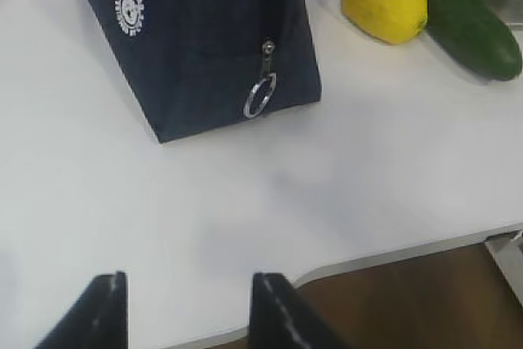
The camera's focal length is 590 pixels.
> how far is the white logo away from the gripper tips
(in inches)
10.8 inches.
